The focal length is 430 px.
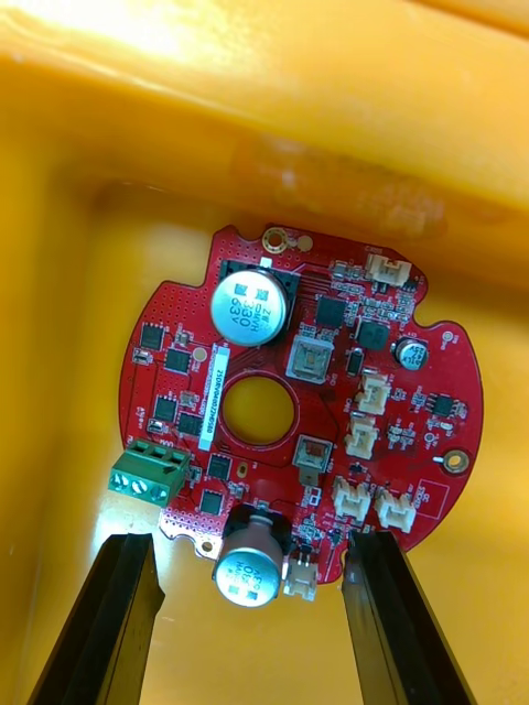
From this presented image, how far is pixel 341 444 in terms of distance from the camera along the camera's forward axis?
109mm

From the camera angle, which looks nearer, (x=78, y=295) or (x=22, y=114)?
(x=22, y=114)

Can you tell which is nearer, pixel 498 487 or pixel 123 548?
pixel 123 548

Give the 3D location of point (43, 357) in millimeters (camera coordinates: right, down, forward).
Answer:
(-49, 4, 100)

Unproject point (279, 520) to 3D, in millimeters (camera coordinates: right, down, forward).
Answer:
(7, 47, 113)

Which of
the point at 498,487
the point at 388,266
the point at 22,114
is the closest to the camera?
the point at 22,114

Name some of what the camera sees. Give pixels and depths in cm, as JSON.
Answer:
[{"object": "round red circuit board", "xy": [321, 409], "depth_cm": 10.8}]

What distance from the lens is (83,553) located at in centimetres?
12.8

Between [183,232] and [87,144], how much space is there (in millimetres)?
34

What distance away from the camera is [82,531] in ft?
0.414

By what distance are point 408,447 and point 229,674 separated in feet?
0.320

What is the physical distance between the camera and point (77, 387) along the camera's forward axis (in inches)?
4.59

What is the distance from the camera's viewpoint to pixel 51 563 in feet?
0.421

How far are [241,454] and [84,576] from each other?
0.216 feet

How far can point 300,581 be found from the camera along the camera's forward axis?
0.362 ft

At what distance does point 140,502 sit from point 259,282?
2.97 inches

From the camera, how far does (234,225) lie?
0.104 m

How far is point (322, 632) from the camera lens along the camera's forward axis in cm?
13.4
